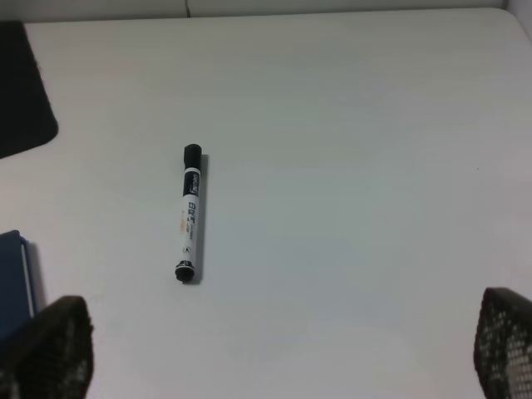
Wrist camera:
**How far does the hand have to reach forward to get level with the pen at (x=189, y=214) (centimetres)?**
29.5 centimetres

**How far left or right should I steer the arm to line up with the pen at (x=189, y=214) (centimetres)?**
left: 6.7 centimetres

